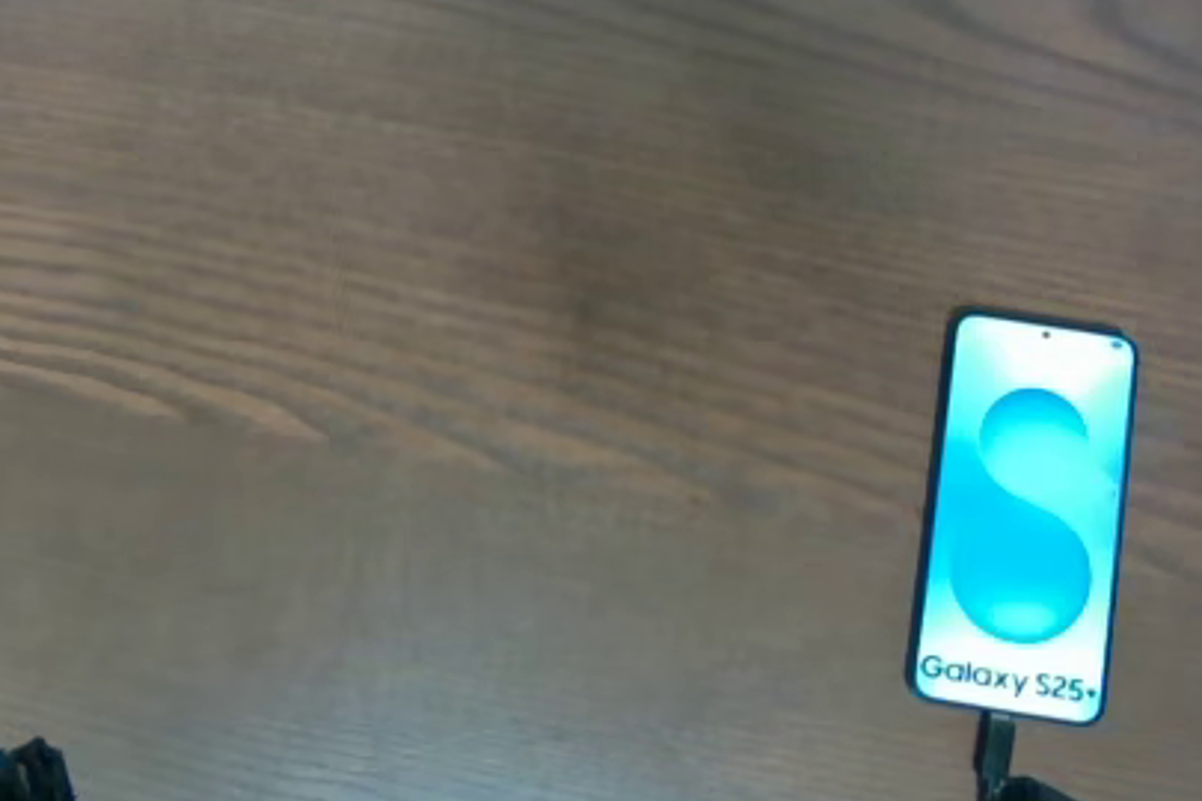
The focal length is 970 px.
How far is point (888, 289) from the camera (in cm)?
39.8
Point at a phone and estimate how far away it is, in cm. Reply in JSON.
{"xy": [1031, 461], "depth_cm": 38.0}
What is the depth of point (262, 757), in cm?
37.8
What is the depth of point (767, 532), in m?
0.387
